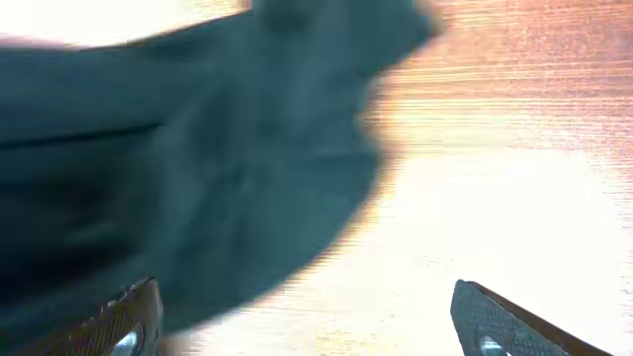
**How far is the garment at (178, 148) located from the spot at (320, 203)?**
Close to 131 mm.

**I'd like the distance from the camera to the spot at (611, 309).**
Somewhere near 228 mm.

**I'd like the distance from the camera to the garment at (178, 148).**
Roughly 276 mm.

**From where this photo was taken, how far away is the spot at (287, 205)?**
263 mm.

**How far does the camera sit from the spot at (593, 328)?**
228 mm, roughly.

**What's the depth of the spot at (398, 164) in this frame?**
I'd estimate 257 mm.

